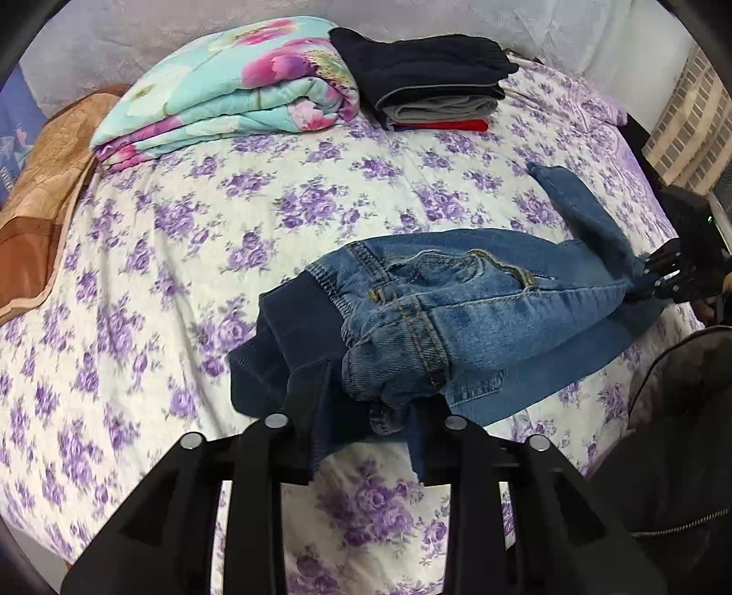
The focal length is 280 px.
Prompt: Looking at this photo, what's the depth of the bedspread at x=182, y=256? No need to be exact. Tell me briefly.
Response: Roughly 24 cm.

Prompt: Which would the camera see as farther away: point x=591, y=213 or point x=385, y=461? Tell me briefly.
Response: Farther: point x=591, y=213

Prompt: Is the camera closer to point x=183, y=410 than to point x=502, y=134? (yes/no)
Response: yes

